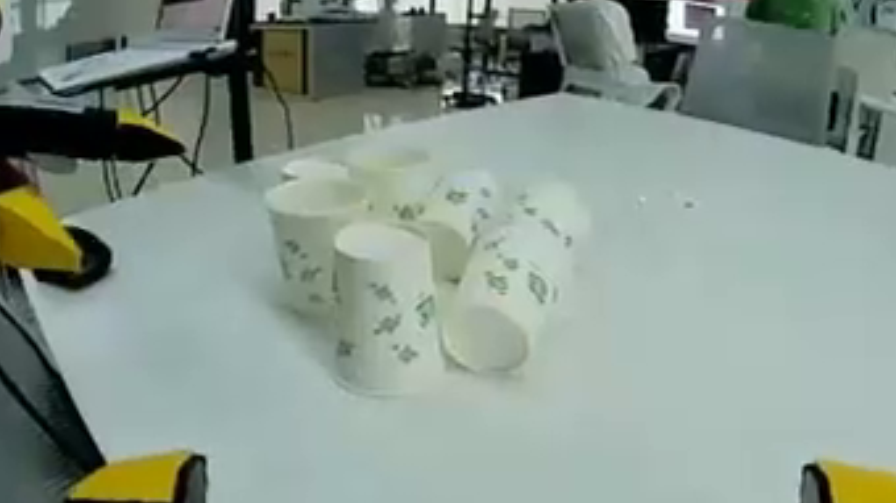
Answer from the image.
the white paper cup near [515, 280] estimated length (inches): 4.1
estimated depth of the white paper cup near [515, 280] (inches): 12.7
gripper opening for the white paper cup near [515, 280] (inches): 2.2
